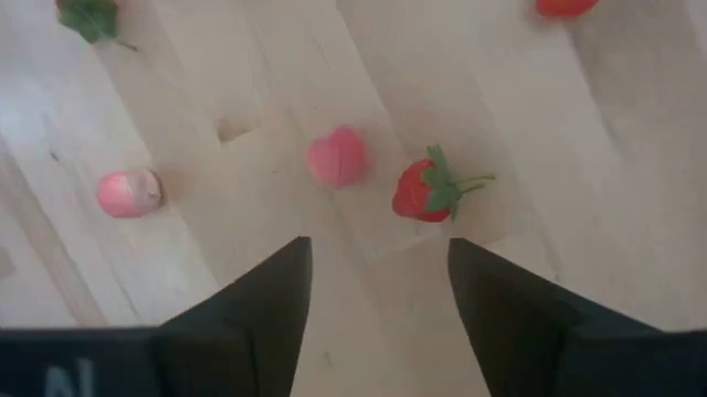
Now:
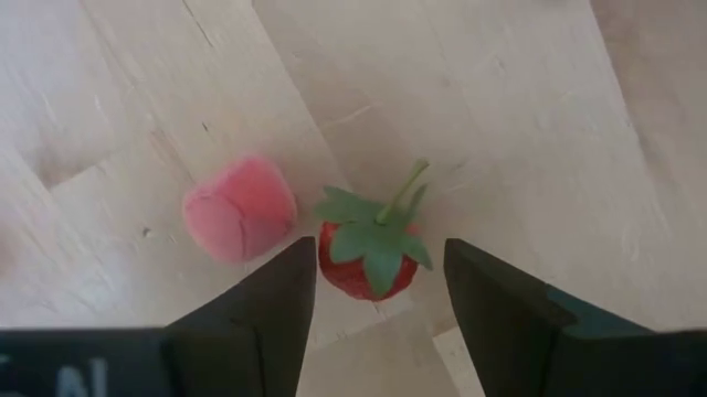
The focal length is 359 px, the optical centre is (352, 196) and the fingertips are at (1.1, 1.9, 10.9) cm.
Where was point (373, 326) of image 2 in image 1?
[413, 246]
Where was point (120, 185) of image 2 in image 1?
[264, 143]
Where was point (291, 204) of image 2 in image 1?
[367, 154]
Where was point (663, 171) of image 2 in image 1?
[625, 148]
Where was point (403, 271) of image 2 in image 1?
[441, 212]
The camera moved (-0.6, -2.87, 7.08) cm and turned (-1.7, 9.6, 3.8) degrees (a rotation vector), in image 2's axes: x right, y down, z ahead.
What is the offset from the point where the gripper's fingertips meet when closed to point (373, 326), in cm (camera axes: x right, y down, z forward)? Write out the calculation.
Same point in image 1: (413, 246)
Lens distortion: small
Corrected for the turn = (413, 246) rotated by (1.7, -9.6, -3.8) degrees = (355, 232)
Parallax in y = 232 - 326 = -94 px
Pixels from centre = 232 - 196 = 36 px
Depth = (focal length · move down - pixels from centre · move ahead) / parallax = (359 · (-2.87) - 36 · 7.08) / (-94) = (-1030.33 - 254.88) / (-94) = -1285.21 / (-94) = 13.7 cm
Right of the camera = (x - centre x) · depth / focal length = (373 - 352) · 13.7 / 359 = 0.8 cm
Down from the camera = (y - centre y) · depth / focal length = (326 - 196) · 13.7 / 359 = 5.0 cm
From the fingertips = (right, down, depth) - fingertips = (0.8, 5.0, 13.7) - (1.1, 1.9, 10.9) = (-0.3, 3.1, 2.8) cm
Between the fingers? no
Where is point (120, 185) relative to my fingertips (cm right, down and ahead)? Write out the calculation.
Same point in image 1: (264, 143)
Lens distortion: small
Corrected for the turn = (264, 143) rotated by (1.7, -9.6, -3.8) degrees = (192, 137)
Parallax in x = 192 - 120 = 72 px
Pixels from centre = 192 - 352 = -160 px
Depth = (focal length · move right - pixels from centre · move ahead) / parallax = (359 · (-0.6) - (-160) · 7.08) / 72 = (-215.4 - (-1132.8)) / 72 = 917.4 / 72 = 12.7 cm
Right of the camera = (x - centre x) · depth / focal length = (120 - 352) · 12.7 / 359 = -8.2 cm
Down from the camera = (y - centre y) · depth / focal length = (185 - 196) · 12.7 / 359 = -0.4 cm
From the fingertips = (right, down, depth) - fingertips = (-8.2, -0.4, 12.7) - (1.1, 1.9, 10.9) = (-9.3, -2.3, 1.8) cm
Between the fingers? no
